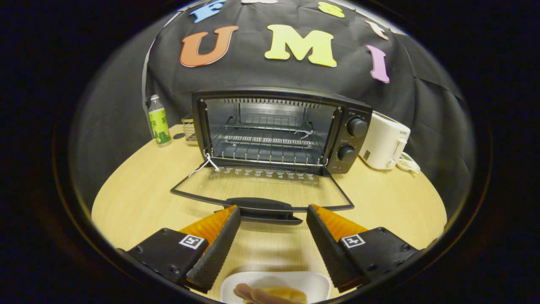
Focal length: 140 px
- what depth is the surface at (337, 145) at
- 9.5 inches
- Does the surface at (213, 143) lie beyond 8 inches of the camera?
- Yep
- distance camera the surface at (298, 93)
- 7.4 inches
